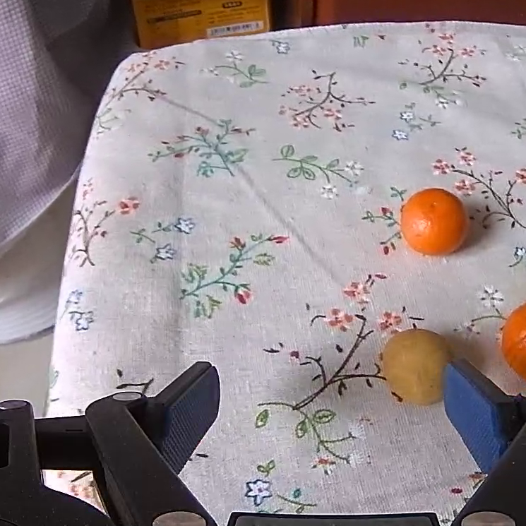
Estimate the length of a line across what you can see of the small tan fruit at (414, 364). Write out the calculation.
Actual span ≈ 2.7 cm
Opposite edges: (404, 403), (424, 329)
Span in the image = sqrt((424 - 404)^2 + (403 - 329)^2) = 77 px
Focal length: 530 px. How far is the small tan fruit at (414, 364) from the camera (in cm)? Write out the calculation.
Depth = focal length * actual span / span in the image = 530 * 2.7 / 77 = 18.6 cm
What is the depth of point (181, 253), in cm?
22.7
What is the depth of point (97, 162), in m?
0.262
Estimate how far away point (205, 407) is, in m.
0.127
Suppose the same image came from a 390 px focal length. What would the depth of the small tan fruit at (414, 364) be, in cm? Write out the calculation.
Depth = focal length * actual span / span in the image = 390 * 2.7 / 77 = 13.7 cm
